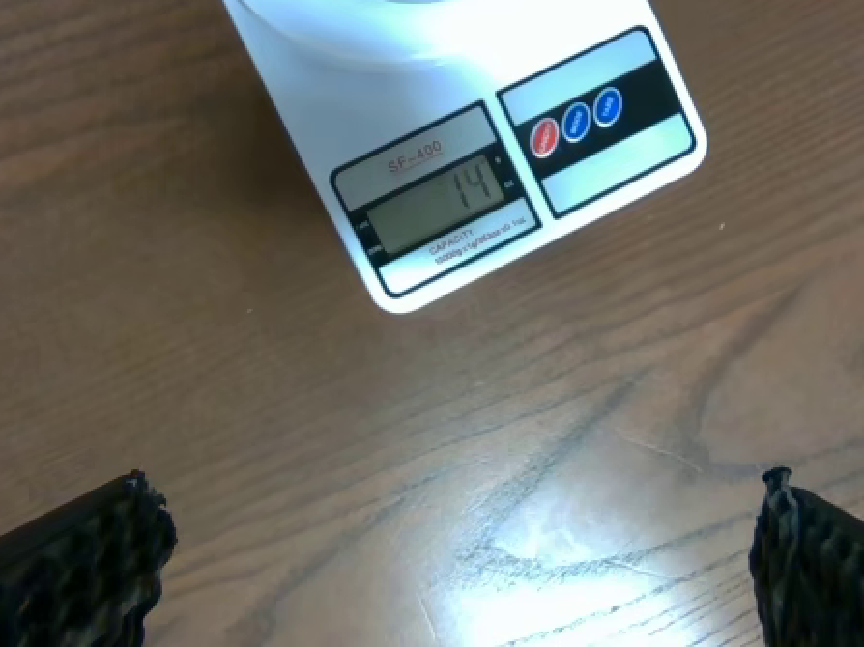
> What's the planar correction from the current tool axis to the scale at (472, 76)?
right 2 millimetres; up 43 millimetres
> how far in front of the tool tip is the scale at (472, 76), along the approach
188 millimetres
